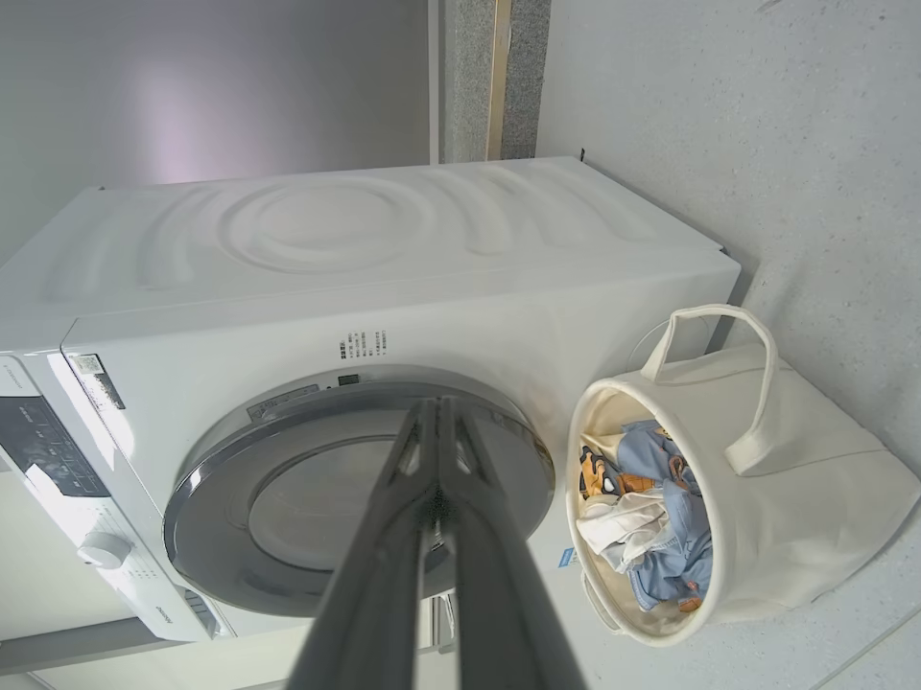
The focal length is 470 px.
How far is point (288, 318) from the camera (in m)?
0.441
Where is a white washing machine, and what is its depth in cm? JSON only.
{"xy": [366, 278], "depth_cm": 48.0}
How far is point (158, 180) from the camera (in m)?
1.176
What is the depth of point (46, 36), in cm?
97.5
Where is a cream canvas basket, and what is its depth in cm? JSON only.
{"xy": [797, 490], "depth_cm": 37.4}
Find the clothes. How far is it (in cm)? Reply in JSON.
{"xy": [653, 518], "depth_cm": 43.9}
